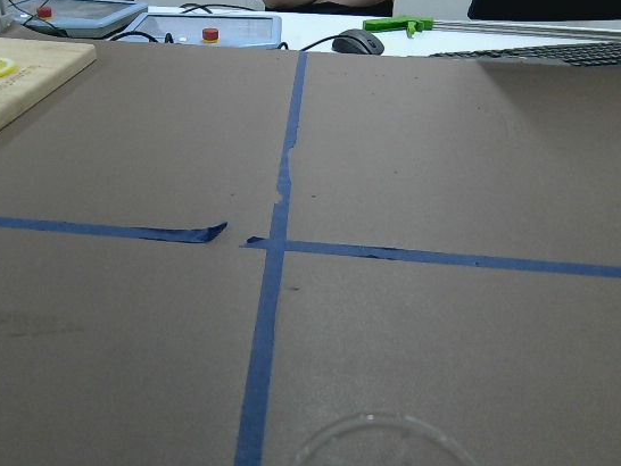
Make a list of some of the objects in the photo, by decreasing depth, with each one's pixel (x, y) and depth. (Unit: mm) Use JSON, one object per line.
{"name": "green grabber tool", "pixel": [412, 25], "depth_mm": 1142}
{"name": "emergency stop button", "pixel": [43, 13], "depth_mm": 1034}
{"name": "blue framed tablet", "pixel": [234, 30], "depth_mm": 1015}
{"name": "black computer mouse", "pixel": [357, 40], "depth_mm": 991}
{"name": "emergency stop button", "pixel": [209, 35], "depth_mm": 921}

